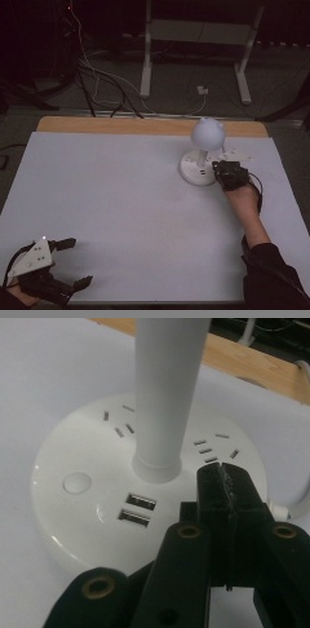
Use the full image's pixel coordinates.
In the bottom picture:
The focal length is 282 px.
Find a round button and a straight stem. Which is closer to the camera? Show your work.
Round button: at (78, 481), depth ≈ 12.8 cm
Straight stem: at (168, 396), depth ≈ 9.9 cm
Compare the depths: 9.9 < 12.8
Closer: straight stem
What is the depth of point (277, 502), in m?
0.176
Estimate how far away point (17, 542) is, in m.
0.136
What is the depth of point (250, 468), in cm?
14.9
